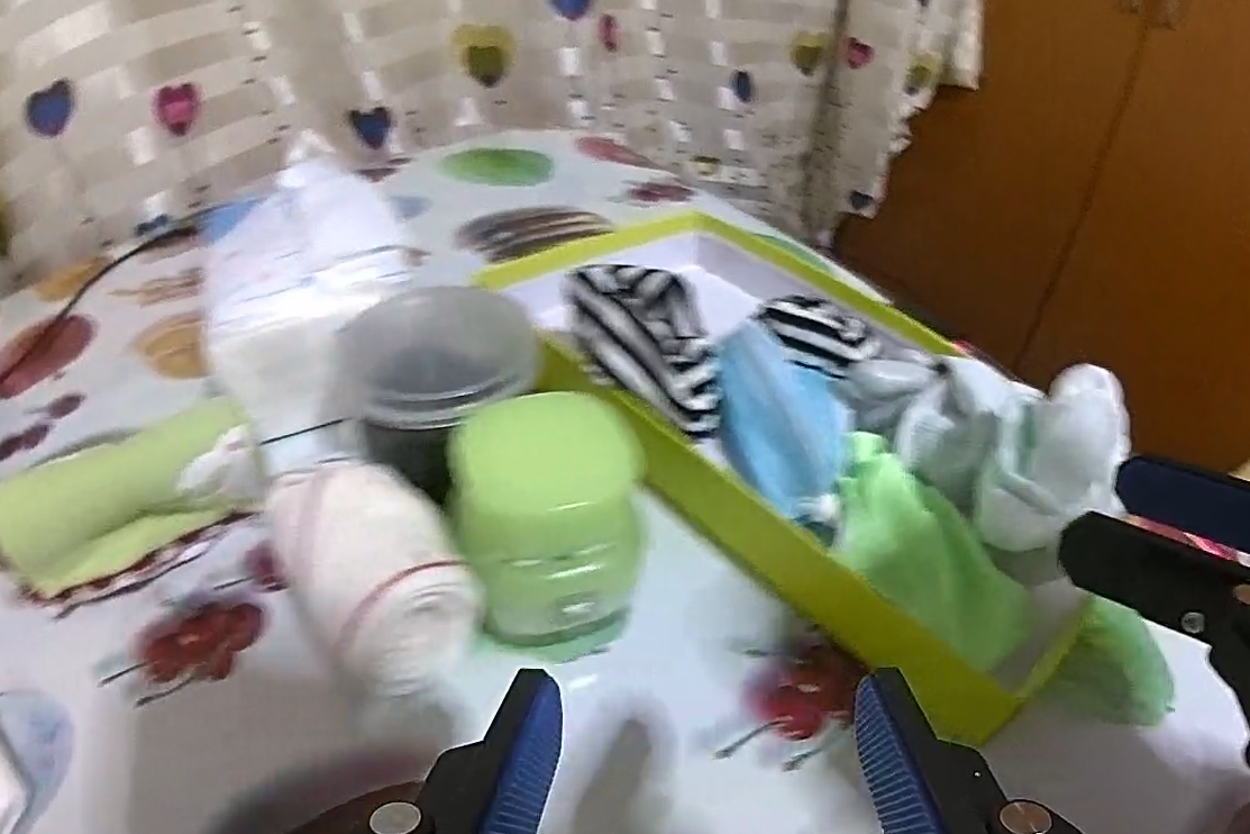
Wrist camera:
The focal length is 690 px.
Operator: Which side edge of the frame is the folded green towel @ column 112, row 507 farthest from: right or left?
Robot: right
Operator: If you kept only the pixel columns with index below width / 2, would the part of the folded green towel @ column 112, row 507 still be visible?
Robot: yes
